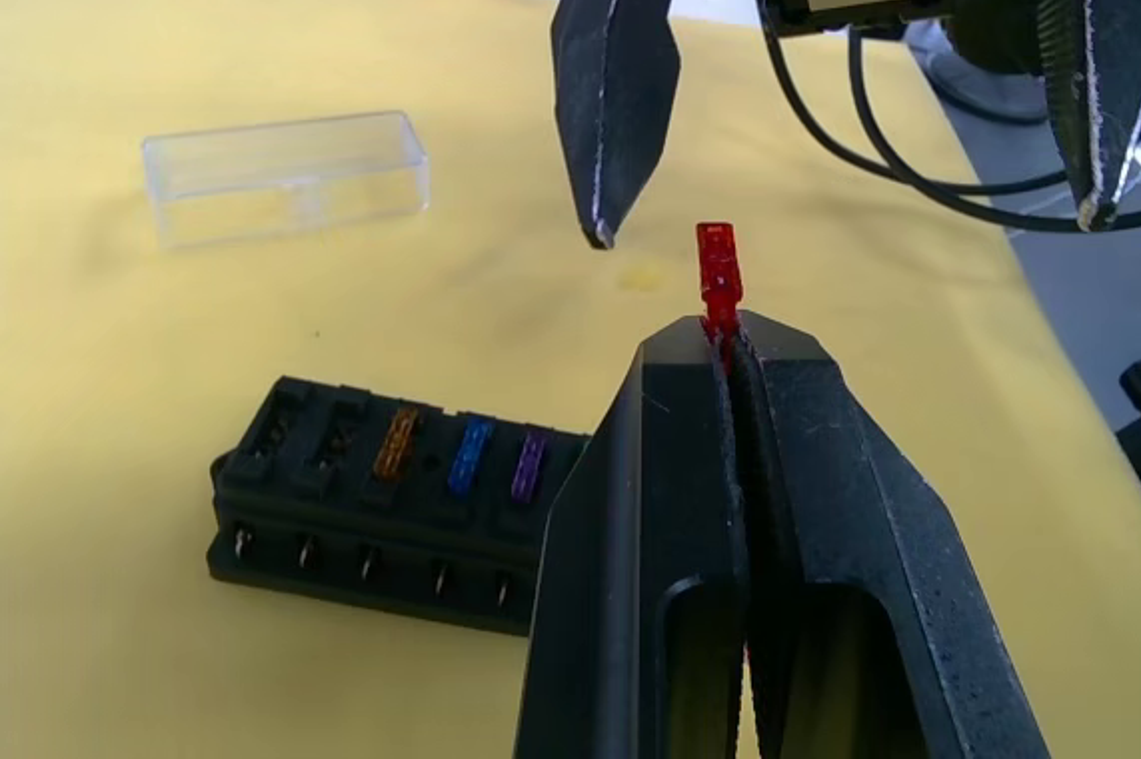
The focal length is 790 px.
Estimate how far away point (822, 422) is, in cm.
7.0
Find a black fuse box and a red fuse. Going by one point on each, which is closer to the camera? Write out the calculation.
Black fuse box: pixel (356, 498), depth: about 18.2 cm
Red fuse: pixel (716, 248), depth: about 10.4 cm
Comparison: 10.4 < 18.2
Answer: red fuse
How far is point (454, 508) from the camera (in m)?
0.183
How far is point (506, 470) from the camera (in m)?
0.193
